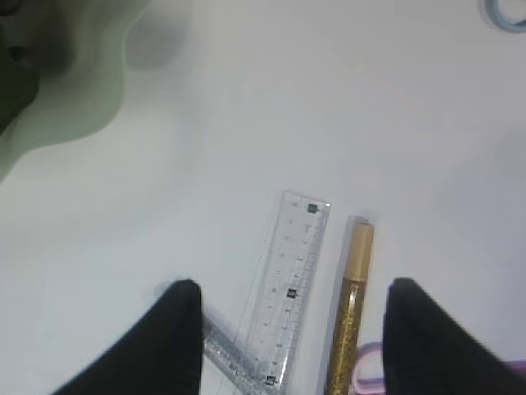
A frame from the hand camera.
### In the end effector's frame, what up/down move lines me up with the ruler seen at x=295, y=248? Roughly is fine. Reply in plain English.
Shift 9 centimetres down.

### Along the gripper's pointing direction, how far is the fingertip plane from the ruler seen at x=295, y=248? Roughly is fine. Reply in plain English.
I'd say 19 centimetres.

